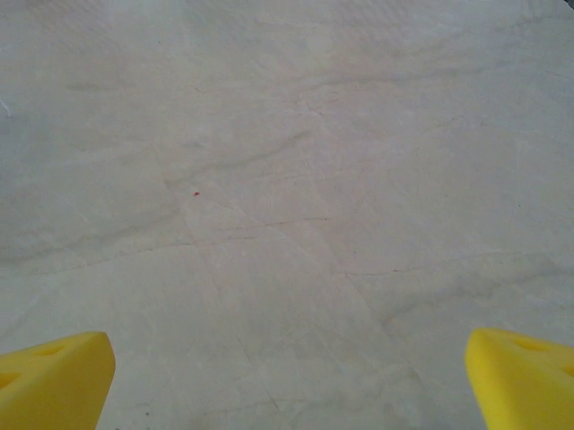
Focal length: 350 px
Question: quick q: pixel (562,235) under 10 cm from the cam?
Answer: No.

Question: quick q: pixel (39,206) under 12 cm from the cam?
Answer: No.

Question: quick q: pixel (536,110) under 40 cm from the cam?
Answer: Yes.

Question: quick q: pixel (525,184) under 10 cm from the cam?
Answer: No.

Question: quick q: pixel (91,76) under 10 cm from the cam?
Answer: No.

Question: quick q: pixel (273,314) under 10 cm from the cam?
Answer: No.

